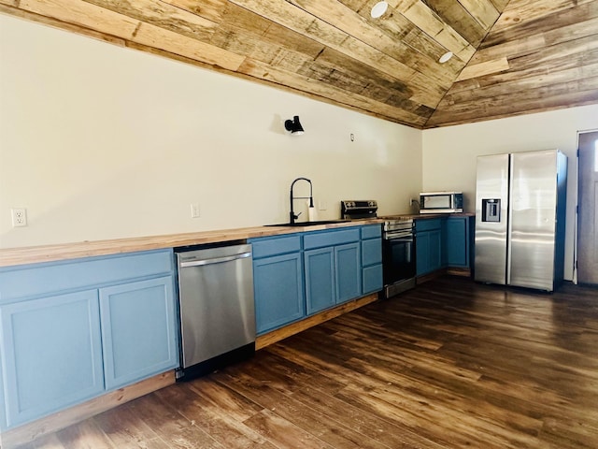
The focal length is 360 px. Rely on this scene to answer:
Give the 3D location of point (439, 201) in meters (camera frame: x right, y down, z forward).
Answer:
(2.11, -0.34, 5.41)

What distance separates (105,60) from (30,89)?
1.74 ft

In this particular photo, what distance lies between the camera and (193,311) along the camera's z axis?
2395mm

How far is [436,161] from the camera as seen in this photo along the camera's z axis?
5.89 metres

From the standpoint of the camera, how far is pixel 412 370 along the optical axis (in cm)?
248

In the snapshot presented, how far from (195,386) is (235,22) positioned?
2616mm

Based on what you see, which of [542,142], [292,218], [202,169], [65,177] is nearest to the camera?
[65,177]

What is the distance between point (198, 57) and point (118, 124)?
901 millimetres

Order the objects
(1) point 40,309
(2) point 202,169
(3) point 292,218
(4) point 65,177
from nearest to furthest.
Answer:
(1) point 40,309 < (4) point 65,177 < (2) point 202,169 < (3) point 292,218

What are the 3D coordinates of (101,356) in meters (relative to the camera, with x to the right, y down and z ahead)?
(-1.10, 0.74, 2.01)

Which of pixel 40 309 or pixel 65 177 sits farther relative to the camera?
pixel 65 177

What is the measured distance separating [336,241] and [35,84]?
2.65m

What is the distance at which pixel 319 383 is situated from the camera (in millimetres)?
2336

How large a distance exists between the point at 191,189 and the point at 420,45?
276cm

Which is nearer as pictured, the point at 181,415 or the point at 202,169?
the point at 181,415

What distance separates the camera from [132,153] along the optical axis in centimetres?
265

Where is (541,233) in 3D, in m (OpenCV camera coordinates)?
(2.89, 0.11, 4.30)

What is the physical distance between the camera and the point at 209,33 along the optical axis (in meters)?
2.75

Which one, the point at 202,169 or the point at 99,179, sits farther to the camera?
the point at 202,169

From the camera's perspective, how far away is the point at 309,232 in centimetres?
329

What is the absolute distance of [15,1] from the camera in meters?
2.10

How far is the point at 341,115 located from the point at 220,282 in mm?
2849

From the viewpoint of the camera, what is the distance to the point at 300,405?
210 centimetres
